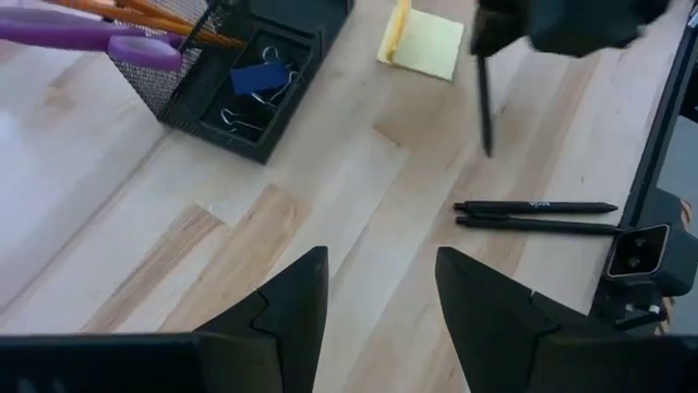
Prompt: which direction should the robot hand go, and how much, to face the black pen at (486, 104) straight on
In centimeters, please.
Response: 12.0 to the right and 2.6 up

